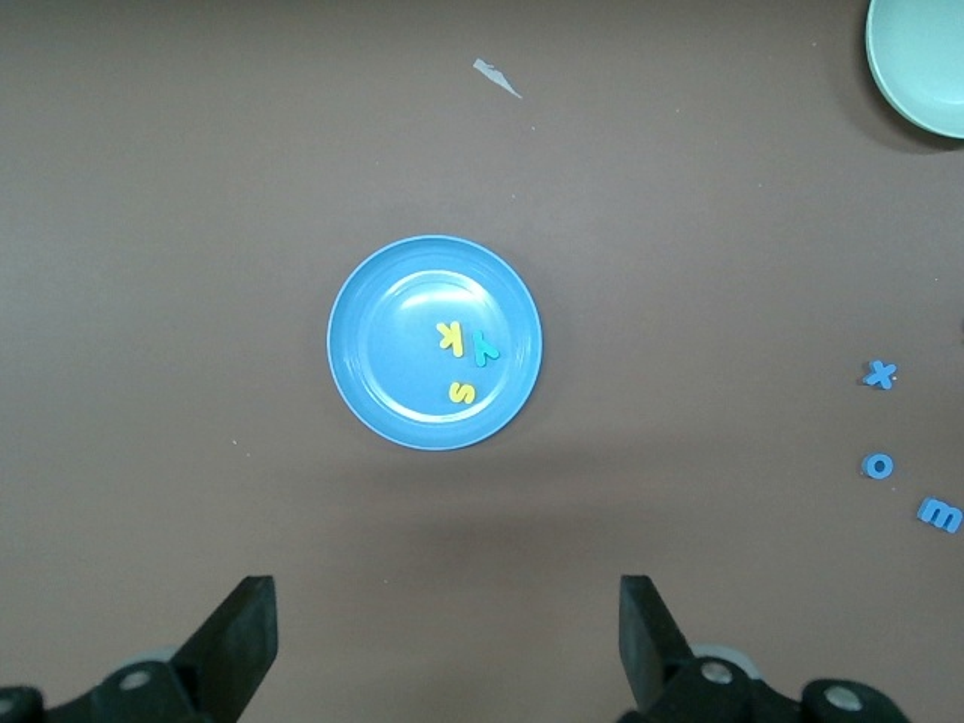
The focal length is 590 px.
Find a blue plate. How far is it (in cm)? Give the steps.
Pixel: (384, 354)
Edges: (327, 342), (543, 342)
Span in pixels = 543 − 327 = 216 px
Real span ≈ 19.9 cm
Depth = focal length × real span / span in pixels = 590 × 19.9 / 216 = 54.4 cm
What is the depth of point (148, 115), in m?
0.551
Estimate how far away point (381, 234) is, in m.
0.553
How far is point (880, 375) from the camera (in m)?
0.547
